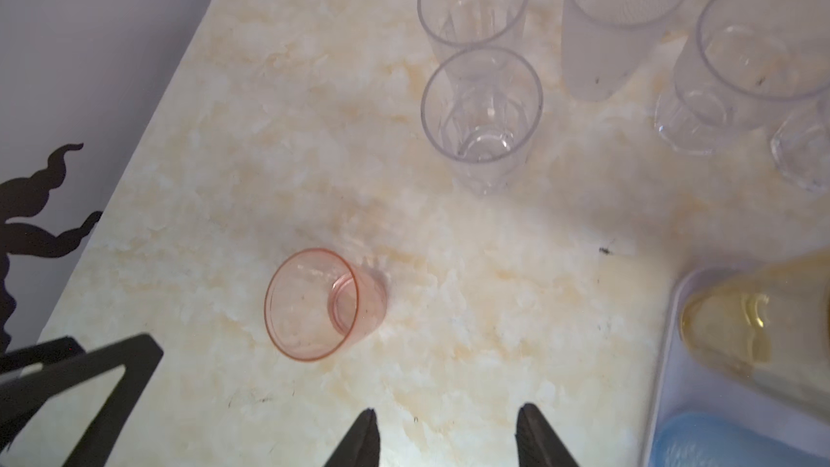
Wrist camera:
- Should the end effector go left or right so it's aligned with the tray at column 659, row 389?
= right
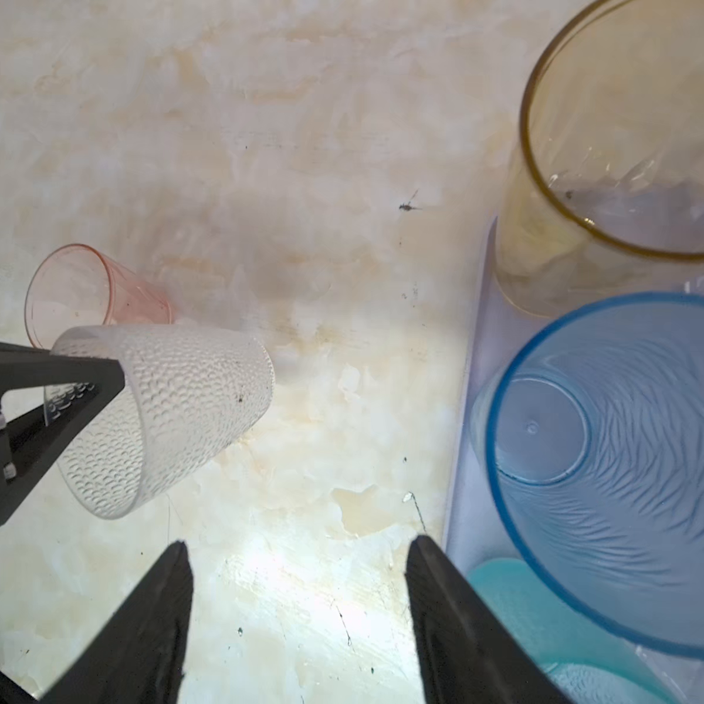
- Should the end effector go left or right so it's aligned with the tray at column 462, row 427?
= right
